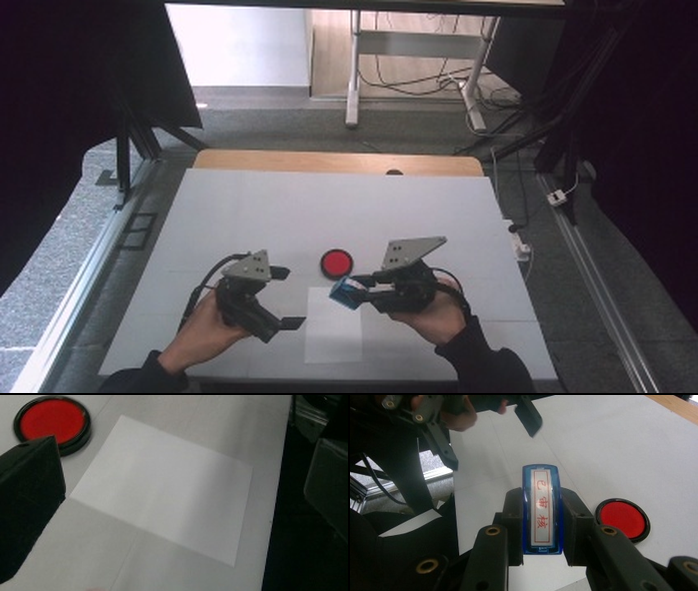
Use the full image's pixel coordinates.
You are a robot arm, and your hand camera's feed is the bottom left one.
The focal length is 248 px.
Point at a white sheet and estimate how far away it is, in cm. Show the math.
Position in the image: (166, 487)
Edge pixels: (94, 459), (243, 516)
Size in pixels = √((243 - 94)² + (516 - 459)²) = 160 px
Real size ≈ 14.7 cm
Distance = focal length × real size / size in pixels = 248 × 14.7 / 160 = 22.8 cm
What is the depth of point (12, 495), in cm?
6.3
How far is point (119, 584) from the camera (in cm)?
18.0
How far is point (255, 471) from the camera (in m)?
0.255
